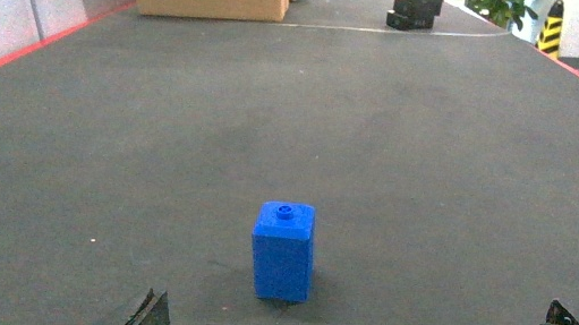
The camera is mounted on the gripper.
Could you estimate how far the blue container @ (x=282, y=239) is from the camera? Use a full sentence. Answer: The distance from the camera to the blue container @ (x=282, y=239) is 35.2 centimeters.
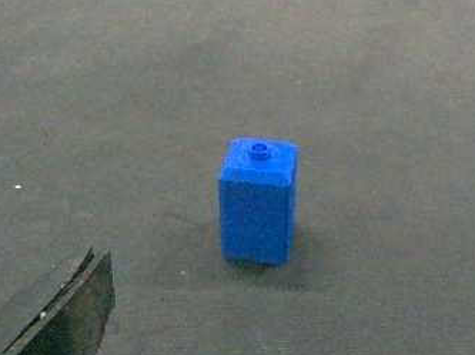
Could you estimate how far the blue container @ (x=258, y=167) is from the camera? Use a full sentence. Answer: The distance from the camera to the blue container @ (x=258, y=167) is 35.9 centimeters.
